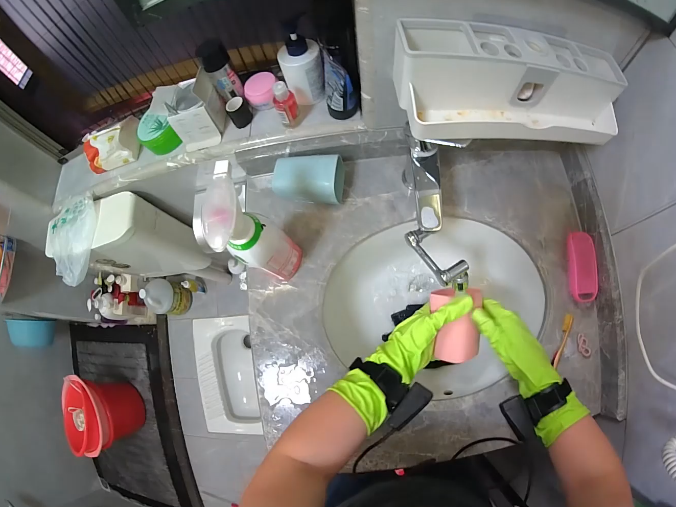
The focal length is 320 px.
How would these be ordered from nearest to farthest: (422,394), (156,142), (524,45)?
(524,45)
(422,394)
(156,142)

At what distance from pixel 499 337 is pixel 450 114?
0.295 metres

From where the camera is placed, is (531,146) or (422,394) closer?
(422,394)

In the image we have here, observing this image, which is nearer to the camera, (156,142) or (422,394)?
(422,394)

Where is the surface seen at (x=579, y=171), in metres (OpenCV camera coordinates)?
(0.433, -0.150, 0.430)

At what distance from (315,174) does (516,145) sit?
0.375 meters

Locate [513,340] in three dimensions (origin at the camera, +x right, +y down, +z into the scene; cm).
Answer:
(23.2, 11.7, 36.0)

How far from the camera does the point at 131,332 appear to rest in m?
1.328

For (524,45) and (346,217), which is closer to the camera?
(524,45)

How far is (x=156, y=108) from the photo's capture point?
413mm

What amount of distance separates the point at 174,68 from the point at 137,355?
130.9cm

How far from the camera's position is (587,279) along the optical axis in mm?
408

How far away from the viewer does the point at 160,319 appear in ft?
4.322

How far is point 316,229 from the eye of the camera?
51.1 centimetres

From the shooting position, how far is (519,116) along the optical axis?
12.65 inches

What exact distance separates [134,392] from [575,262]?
1.743 m

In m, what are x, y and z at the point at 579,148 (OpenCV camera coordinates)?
(0.433, -0.194, 0.422)

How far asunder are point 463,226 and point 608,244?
0.286m

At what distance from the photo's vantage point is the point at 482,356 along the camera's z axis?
50.5cm

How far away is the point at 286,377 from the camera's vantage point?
0.469 metres

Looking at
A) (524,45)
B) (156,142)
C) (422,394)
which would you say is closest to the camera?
(524,45)

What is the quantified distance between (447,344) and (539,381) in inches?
5.77

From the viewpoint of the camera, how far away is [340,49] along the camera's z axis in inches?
14.97
